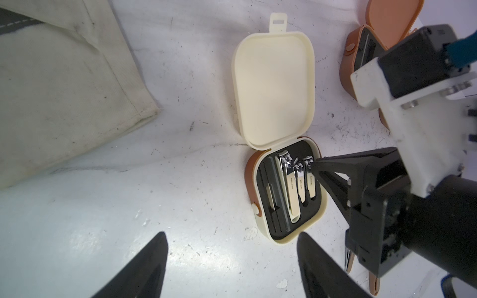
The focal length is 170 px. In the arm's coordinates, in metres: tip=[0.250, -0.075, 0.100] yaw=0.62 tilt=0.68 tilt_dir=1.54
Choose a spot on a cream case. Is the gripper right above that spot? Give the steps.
Cream case: pixel (282, 239)
Spot straight below the gripper: (198, 203)
Error right in the image ≈ 0.101 m
Error up in the image ≈ -0.050 m
Image right, in the arm's axes = (cos(yaw), sin(yaw)) = (cos(0.62), sin(0.62)) = (0.814, 0.581)
Image up, in the arm's axes = (-sin(yaw), cos(yaw)) = (-0.581, 0.814)
Move = error right * image right + error up * image up = 0.101 * (0.814, 0.581) + (-0.050) * (-0.581, 0.814) = (0.111, 0.018) m
Target = tip + move = (0.250, -0.075) + (0.111, 0.018) = (0.361, -0.057) m
Distance to move = sqrt(0.111^2 + 0.018^2) = 0.112 m
Lined up (within 0.02 m)? 0.112 >= 0.02, so no
